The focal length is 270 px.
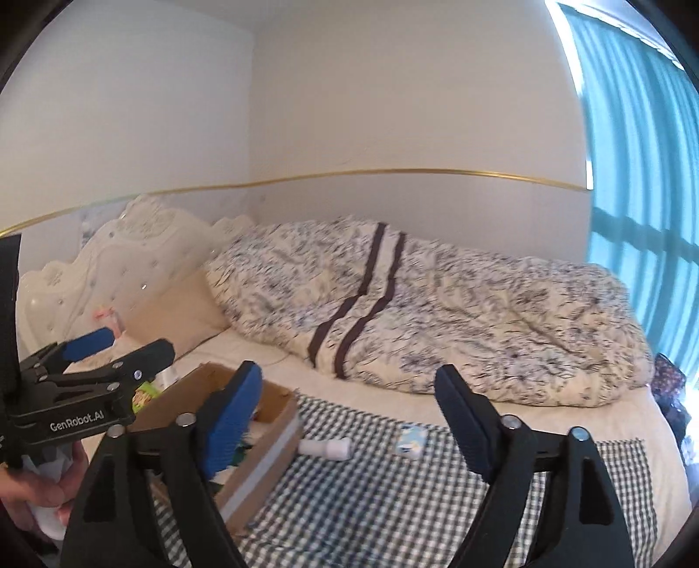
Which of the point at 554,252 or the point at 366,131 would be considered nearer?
the point at 554,252

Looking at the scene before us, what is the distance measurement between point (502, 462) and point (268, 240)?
1.081 meters

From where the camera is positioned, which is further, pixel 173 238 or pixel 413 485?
pixel 173 238

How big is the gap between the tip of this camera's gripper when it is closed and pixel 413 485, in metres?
0.396

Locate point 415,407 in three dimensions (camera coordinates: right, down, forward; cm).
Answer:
(15.4, 26.2, 57.1)

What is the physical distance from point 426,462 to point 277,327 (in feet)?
1.850

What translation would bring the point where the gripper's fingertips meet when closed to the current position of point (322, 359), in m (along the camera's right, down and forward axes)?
(-0.073, 0.143, 0.593)

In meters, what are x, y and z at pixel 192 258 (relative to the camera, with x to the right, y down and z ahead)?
(-0.826, -0.185, 1.252)

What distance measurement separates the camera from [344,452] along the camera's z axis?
426 mm

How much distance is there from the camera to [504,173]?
1.015 metres

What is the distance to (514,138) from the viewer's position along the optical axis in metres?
0.933

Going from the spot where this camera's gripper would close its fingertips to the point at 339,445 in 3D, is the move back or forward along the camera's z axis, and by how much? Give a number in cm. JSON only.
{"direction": "forward", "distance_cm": 31.0}

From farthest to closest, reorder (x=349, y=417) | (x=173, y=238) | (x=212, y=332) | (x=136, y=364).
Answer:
1. (x=173, y=238)
2. (x=212, y=332)
3. (x=349, y=417)
4. (x=136, y=364)

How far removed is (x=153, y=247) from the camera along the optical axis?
1042 mm

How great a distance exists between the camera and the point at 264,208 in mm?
1657

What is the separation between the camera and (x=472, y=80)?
909mm

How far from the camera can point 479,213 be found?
112.7cm

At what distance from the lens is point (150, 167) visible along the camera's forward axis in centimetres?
102.2

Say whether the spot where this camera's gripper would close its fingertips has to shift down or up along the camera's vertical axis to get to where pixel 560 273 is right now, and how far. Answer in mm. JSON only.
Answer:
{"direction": "up", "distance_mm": 106}

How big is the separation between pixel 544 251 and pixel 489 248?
293 mm

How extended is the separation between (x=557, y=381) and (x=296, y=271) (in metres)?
0.905

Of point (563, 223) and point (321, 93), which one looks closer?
point (563, 223)

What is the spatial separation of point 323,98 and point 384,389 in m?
1.546

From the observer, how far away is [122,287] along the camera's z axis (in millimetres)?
889

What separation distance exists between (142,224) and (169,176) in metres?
0.345

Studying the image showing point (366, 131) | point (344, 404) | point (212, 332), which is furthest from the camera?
point (366, 131)

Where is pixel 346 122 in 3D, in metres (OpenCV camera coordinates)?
(-0.015, -0.941, 1.275)
